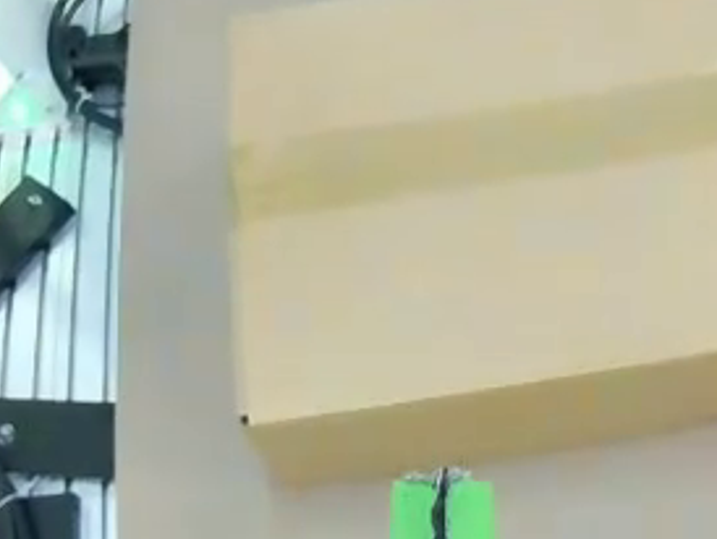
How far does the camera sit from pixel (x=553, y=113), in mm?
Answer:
463 mm
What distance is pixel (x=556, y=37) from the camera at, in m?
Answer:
0.489 m
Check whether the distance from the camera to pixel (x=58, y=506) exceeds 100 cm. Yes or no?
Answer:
No
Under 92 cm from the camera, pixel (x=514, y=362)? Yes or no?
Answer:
Yes
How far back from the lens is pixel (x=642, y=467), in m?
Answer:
0.475 m
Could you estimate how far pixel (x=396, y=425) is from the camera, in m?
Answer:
0.421 m
